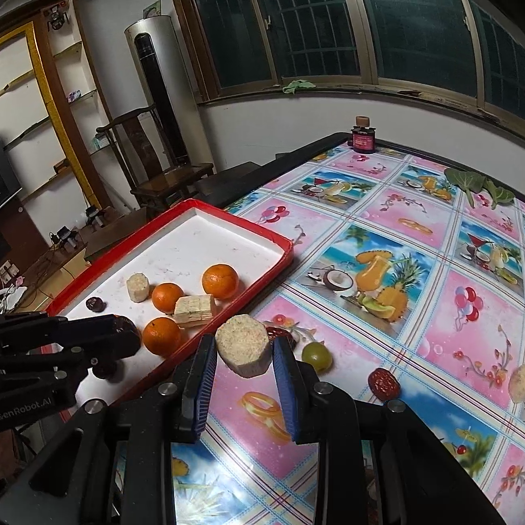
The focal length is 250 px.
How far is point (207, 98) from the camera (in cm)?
164.3
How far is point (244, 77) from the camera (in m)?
1.413
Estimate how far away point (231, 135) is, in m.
1.750
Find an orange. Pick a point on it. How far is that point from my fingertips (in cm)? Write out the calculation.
Where the fingertips would meet: at (245, 346), depth ≈ 12.9 cm
Orange: at (219, 278), depth ≈ 24.2 cm
Forward = object depth - fingertip depth = 24.2 - 12.9 = 11.3 cm
Right of the fingertips ≈ -2.4 cm
Down from the fingertips ≈ -3.6 cm
Distance = √(forward² + right² + down²) = √(11.3² + (-2.4)² + (-3.6)²) = 12.1 cm
